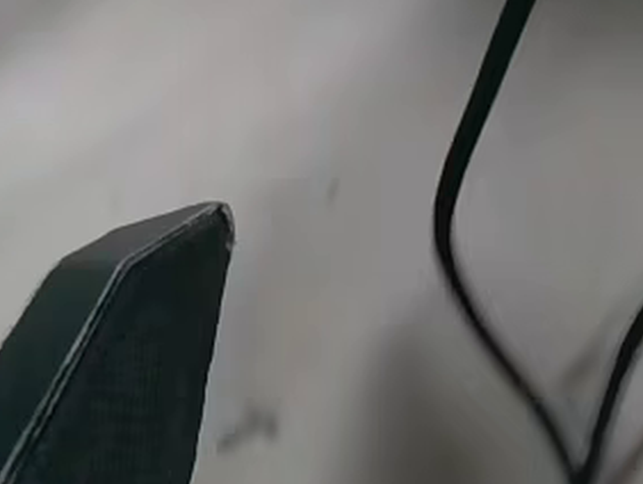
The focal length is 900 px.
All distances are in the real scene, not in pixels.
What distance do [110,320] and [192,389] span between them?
0.078ft

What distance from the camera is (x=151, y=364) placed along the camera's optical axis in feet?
0.27

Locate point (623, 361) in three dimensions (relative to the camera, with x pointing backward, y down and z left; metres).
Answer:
(-0.108, 0.015, -0.037)

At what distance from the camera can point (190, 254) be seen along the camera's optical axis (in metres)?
0.09

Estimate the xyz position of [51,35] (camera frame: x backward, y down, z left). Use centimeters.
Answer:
(-17.1, -3.8, 4.9)

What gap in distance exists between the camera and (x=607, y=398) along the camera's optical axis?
0.354 feet

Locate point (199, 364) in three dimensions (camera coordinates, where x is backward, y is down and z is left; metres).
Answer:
(-0.097, 0.012, 0.012)

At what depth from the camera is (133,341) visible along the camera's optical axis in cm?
7.7

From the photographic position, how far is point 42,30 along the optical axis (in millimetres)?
172

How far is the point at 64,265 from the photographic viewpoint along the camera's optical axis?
82mm

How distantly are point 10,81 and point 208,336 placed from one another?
0.295 ft

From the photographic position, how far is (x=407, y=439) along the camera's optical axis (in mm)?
113

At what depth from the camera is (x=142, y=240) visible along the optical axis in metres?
0.09

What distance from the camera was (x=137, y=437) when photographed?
0.08 m
